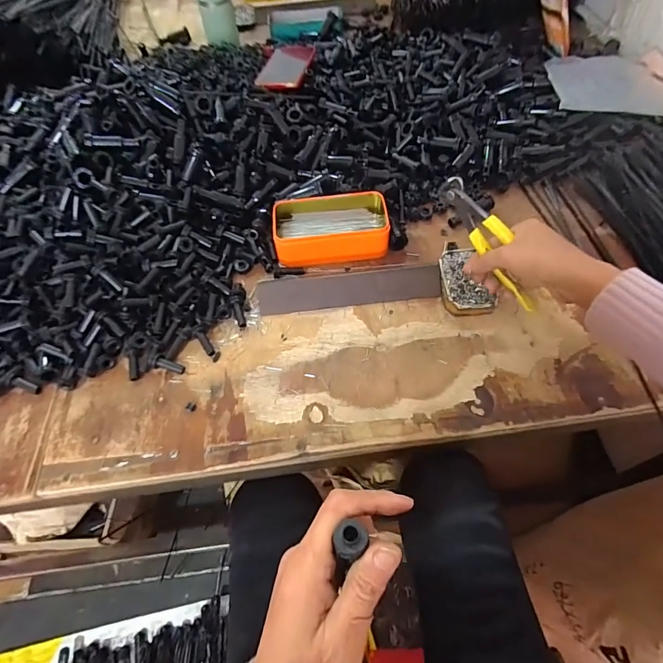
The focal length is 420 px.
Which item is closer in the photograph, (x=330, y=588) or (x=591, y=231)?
(x=330, y=588)

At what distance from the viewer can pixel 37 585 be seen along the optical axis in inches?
39.43

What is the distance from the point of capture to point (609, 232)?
1.767 ft

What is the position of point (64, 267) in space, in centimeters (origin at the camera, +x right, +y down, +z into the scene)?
(-30.1, -7.2, 47.3)

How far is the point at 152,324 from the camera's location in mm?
490

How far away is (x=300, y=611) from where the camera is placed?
0.224 metres

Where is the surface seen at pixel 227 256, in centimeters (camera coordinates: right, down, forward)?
(-13.4, -9.7, 54.3)

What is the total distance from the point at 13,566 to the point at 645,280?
3.866 feet

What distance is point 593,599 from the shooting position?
0.605 metres

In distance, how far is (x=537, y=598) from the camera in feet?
2.313

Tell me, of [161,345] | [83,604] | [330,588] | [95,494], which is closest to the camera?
[330,588]

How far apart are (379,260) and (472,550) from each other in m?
0.344

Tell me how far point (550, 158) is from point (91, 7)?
89.9 centimetres

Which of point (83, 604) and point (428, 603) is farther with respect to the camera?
point (83, 604)

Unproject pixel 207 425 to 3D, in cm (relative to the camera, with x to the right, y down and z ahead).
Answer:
(-12.7, 9.7, 43.1)

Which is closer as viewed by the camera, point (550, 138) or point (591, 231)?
point (591, 231)

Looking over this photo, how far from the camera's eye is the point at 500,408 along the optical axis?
0.428 meters

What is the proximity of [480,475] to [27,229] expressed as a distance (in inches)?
23.42

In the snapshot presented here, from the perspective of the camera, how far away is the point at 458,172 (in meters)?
0.594

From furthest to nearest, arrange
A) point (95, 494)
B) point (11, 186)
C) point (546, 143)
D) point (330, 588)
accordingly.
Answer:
1. point (546, 143)
2. point (11, 186)
3. point (95, 494)
4. point (330, 588)

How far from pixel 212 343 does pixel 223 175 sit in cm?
24.9

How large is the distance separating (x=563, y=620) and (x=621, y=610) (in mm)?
127

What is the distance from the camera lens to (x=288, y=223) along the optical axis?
556 millimetres
